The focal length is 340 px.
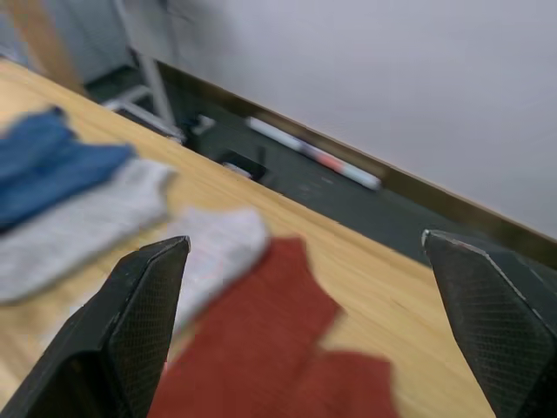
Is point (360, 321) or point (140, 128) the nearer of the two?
point (360, 321)

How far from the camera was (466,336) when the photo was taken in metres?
0.082

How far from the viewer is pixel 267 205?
344mm

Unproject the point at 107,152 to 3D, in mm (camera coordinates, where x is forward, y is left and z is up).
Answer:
(383, 195, 64)

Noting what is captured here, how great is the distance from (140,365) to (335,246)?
25.7 cm

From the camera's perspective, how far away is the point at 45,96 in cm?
48.8

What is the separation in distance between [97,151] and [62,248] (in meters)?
0.125

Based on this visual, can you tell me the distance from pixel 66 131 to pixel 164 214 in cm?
17.7

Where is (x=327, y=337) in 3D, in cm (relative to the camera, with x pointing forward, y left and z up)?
(25.8, -3.6, -9.8)

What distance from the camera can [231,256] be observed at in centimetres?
30.4

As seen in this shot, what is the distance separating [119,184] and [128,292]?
0.332 meters

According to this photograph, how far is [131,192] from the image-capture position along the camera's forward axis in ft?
1.164

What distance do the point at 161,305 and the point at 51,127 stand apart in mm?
422

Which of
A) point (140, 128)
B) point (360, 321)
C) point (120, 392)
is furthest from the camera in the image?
point (140, 128)

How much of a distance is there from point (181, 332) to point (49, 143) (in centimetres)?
27.9

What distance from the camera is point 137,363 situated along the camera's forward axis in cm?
6.8

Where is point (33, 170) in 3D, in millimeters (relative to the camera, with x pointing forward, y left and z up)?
(372, 273, 43)

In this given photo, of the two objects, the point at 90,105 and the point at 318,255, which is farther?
the point at 90,105

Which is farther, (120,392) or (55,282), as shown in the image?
(55,282)

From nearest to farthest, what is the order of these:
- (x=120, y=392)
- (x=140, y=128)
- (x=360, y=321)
(x=120, y=392) < (x=360, y=321) < (x=140, y=128)

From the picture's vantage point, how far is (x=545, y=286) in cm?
6.5

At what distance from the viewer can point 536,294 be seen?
63mm

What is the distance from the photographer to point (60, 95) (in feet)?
1.596
